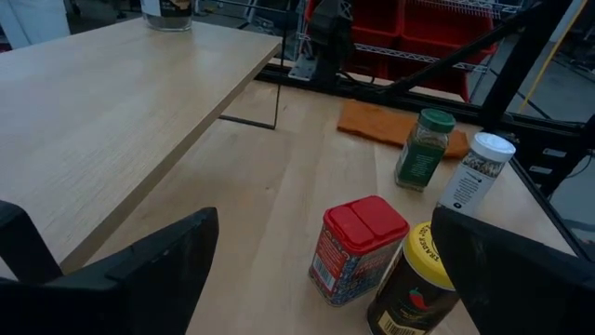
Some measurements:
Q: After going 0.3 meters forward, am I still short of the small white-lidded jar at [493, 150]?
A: No.
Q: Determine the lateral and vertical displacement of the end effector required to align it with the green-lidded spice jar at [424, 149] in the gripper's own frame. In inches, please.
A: Move 5.9 inches right and 2.0 inches down.
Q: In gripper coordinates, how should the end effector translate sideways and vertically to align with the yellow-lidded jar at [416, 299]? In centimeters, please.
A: Go 6.9 centimeters right and 9.7 centimeters down.
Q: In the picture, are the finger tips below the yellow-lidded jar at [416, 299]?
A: No.
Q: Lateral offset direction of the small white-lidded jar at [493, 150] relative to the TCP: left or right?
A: Looks like right.
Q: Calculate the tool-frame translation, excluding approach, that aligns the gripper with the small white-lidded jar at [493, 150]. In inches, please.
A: Shift 7.9 inches right and 1.4 inches down.
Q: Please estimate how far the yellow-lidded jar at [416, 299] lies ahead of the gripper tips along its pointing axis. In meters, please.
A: Still 0.066 meters.
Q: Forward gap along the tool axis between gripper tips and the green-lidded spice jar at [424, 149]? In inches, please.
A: 10.9 inches in the pointing direction.
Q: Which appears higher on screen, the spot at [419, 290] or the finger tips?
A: The finger tips are higher in the picture.
